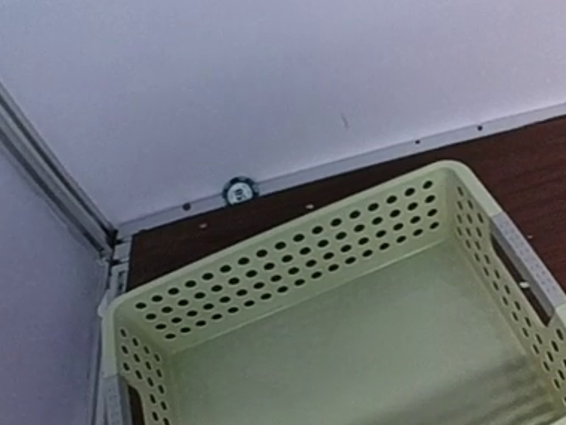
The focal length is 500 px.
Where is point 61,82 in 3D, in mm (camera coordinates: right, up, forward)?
(-218, 125, 451)

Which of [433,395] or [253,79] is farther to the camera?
[253,79]

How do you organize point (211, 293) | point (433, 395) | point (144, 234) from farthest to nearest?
point (144, 234), point (211, 293), point (433, 395)

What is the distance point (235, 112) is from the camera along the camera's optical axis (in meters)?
0.491

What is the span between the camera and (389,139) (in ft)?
1.709

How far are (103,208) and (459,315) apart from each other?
1.362 ft

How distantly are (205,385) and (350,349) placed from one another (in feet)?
0.404

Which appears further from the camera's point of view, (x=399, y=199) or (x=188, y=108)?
(x=188, y=108)

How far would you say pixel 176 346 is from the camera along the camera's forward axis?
0.419 m

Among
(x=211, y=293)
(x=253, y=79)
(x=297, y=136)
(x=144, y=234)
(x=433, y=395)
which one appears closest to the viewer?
(x=433, y=395)

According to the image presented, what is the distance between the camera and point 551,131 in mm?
448

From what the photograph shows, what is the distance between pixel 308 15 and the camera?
420 millimetres

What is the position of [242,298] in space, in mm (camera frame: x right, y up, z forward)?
(-33, -69, 401)

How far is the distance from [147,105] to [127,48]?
0.065 m

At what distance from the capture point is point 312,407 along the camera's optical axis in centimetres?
35.1

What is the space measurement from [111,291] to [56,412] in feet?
0.481

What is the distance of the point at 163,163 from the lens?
53.2cm

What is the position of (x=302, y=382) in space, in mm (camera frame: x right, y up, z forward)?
(13, -129, 367)

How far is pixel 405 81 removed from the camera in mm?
470

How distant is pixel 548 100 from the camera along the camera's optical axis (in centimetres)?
48.5

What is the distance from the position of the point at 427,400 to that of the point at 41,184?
438mm

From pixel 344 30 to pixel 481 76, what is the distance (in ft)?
0.494

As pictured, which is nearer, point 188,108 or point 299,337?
point 299,337
